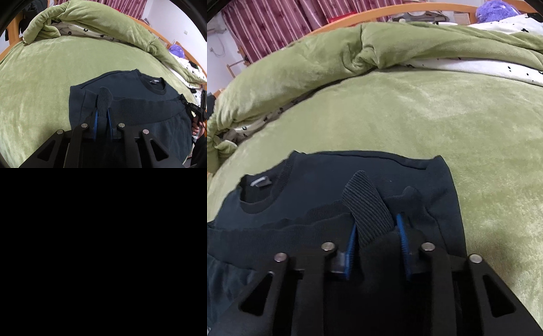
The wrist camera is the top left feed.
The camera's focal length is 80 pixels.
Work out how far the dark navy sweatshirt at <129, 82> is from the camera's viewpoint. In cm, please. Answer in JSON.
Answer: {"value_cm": 21.4}
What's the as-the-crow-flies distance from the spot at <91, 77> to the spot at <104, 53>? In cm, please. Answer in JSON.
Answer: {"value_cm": 16.0}
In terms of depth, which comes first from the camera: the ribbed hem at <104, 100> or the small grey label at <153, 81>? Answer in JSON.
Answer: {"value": "ribbed hem"}
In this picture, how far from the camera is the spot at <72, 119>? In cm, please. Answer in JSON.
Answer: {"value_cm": 12.8}
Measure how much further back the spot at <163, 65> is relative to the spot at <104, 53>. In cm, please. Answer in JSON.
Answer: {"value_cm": 17.6}
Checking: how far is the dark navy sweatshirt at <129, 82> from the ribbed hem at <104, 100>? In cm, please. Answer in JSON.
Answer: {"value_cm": 11.1}
